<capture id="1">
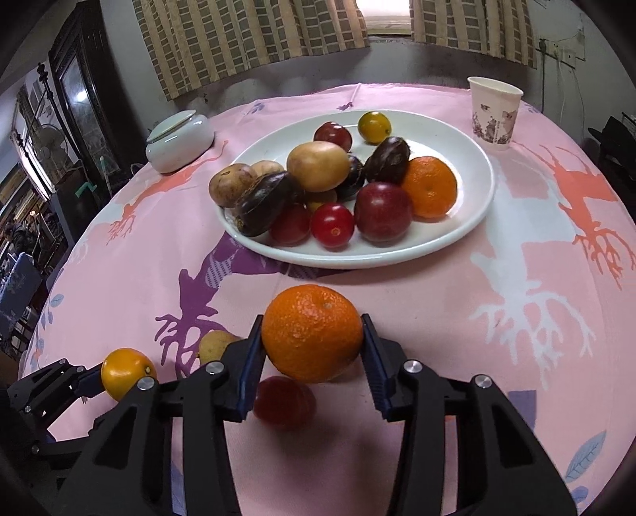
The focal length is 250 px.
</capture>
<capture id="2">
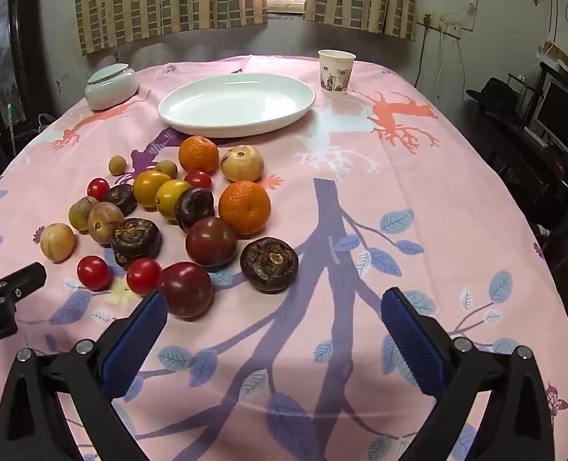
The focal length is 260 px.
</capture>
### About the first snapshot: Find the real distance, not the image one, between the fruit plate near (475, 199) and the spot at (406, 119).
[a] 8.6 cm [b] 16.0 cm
[b]

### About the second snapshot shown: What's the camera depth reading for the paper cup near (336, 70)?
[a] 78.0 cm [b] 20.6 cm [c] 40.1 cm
[c]

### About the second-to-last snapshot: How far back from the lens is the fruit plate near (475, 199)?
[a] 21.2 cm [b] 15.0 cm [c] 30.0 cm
[b]

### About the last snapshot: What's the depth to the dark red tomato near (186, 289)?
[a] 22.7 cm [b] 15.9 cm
[b]

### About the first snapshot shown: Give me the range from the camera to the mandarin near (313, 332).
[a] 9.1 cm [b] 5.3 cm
[a]

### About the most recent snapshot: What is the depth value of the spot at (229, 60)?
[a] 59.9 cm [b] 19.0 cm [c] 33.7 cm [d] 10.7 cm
[a]

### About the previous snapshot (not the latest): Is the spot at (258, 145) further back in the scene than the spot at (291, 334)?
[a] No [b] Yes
[b]

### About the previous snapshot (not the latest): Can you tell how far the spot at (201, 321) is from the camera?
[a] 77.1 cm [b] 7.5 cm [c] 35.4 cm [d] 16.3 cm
[d]

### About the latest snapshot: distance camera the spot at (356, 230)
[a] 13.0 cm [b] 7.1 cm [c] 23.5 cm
[c]

